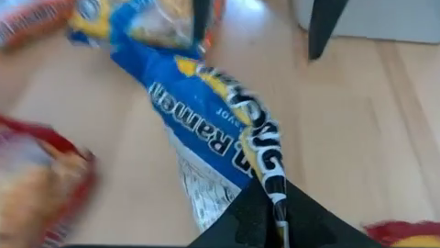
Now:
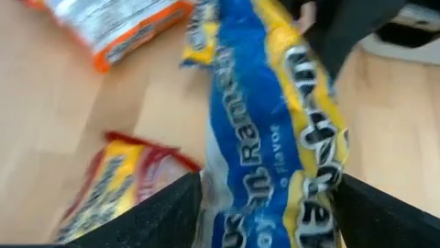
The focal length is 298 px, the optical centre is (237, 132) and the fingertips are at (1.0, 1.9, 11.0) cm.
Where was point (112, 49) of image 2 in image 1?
out of view
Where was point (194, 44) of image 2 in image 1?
[86, 13]
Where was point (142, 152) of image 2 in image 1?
out of view
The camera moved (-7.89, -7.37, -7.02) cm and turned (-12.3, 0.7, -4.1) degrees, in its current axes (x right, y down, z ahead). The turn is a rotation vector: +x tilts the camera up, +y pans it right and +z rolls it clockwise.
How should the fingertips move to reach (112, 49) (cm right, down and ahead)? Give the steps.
In image 1: out of view, so can't triangulate
Depth ≈ 29.3 cm
Right of the camera ≈ -12.4 cm
Down from the camera ≈ -8.3 cm
Offset = (right, down, depth) - fingertips = (-12.4, -8.3, 29.3) - (1.0, 1.9, 11.0) = (-13.4, -10.2, 18.3) cm
Would the fingertips close on that exact spot? no
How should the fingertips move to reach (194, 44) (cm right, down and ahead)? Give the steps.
In image 1: (86, 13)
Lens distortion: small
Without the rotation = (86, 13) rotated by (12.3, -0.7, 4.1) degrees = (75, -83)
Disparity in y = -83 - 44 = -127 px
Pixels from centre = -83 - 132 = -215 px
Depth = (focal length · move down - pixels from centre · move ahead) / disparity = (298 · (-7.37) - (-215) · (-7.02)) / (-127) = (-2196.26 - 1509.3) / (-127) = -3705.56 / (-127) = 29.2 cm
Right of the camera = (x - centre x) · depth / focal length = (194 - 237) · 29.2 / 298 = -4.2 cm
Down from the camera = (y - centre y) · depth / focal length = (44 - 132) · 29.2 / 298 = -8.6 cm
Offset = (right, down, depth) - fingertips = (-4.2, -8.6, 29.2) - (1.0, 1.9, 11.0) = (-5.2, -10.5, 18.2) cm
Would the fingertips close on that exact spot? no
